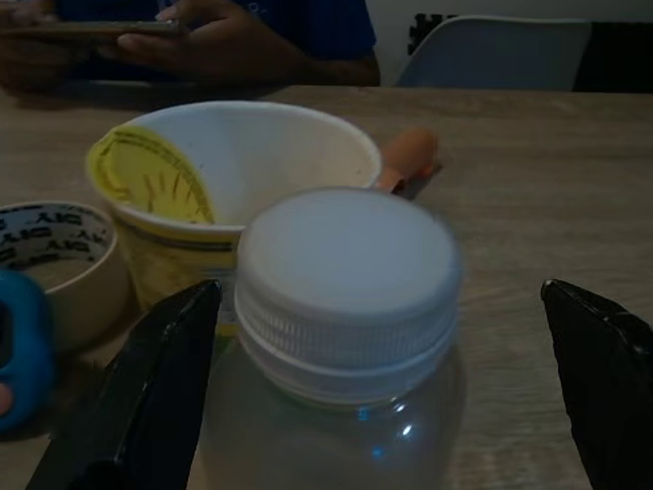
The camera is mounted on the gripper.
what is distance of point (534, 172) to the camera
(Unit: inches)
About 15.6 in from the camera.
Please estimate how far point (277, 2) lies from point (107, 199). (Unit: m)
0.563 m or so.
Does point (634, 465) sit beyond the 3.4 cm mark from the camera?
Yes
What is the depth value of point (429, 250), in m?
It's about 0.090 m away.
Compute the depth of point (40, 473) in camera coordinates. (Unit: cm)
About 6.3 cm.
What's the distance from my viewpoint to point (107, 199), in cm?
Estimated at 15.9 cm.
